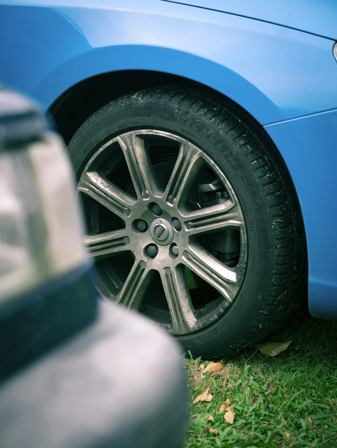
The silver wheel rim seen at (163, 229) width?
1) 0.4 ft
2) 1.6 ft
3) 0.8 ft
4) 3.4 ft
2) 1.6 ft
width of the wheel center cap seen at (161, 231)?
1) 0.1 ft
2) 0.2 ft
2) 0.2 ft
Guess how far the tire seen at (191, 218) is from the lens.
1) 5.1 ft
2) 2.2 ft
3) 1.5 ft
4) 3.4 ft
1) 5.1 ft
